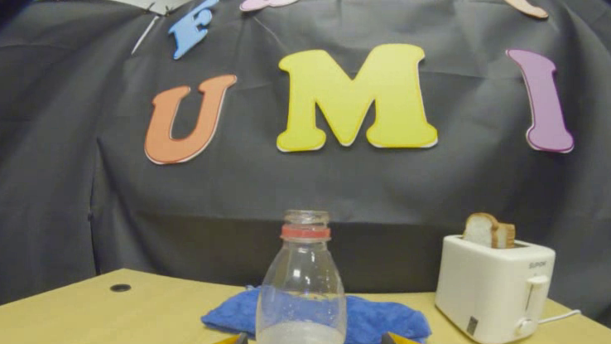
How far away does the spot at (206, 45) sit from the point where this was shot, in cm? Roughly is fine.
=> 86
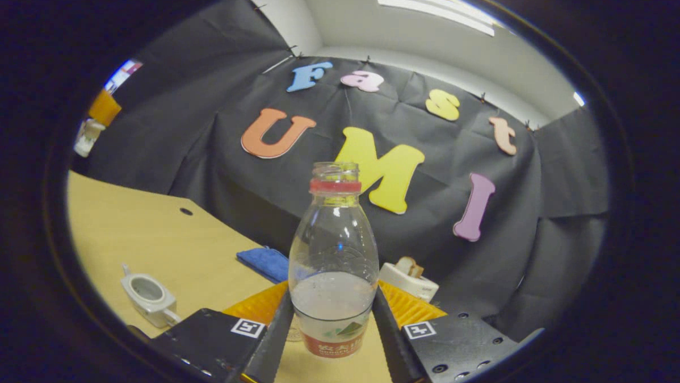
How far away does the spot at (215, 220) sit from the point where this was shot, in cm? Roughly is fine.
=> 68
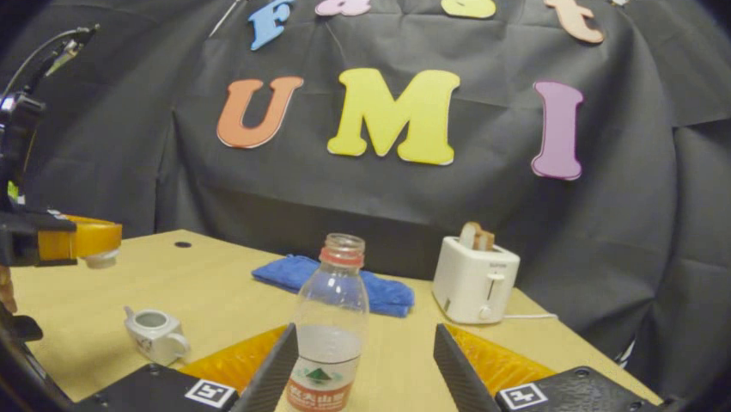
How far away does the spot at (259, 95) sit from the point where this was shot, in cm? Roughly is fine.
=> 91
